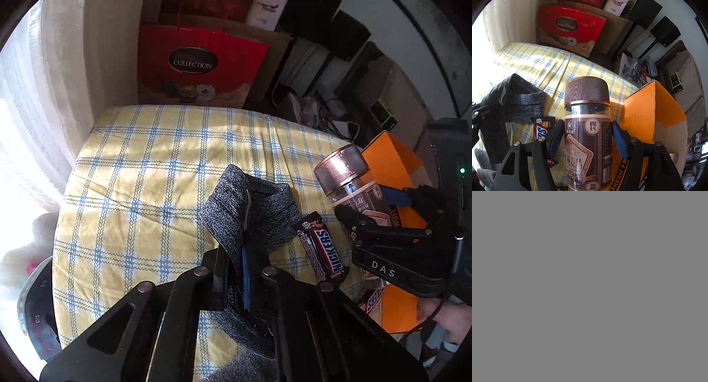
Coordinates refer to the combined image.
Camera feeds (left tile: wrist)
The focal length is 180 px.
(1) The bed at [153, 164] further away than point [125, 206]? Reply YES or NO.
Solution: YES
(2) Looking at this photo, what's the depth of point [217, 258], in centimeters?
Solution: approximately 9.3 cm
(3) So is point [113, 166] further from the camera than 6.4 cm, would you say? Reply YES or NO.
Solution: YES
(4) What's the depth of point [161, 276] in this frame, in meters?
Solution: approximately 0.121 m
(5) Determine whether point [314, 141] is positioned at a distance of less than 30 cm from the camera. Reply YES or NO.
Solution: YES
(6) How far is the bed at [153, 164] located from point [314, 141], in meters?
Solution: approximately 0.228 m
